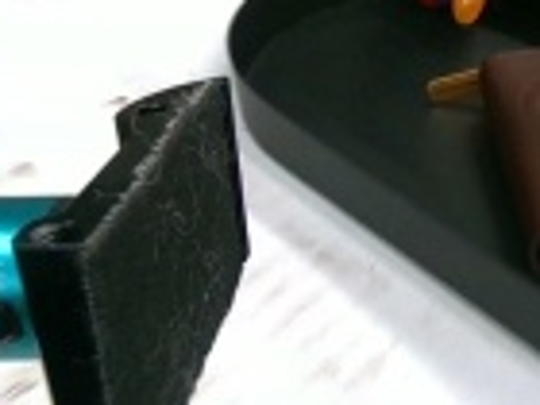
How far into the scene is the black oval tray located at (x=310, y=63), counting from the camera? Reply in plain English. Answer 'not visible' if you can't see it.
About 37.3 centimetres from the camera.
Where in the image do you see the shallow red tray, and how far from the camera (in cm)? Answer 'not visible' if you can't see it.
not visible
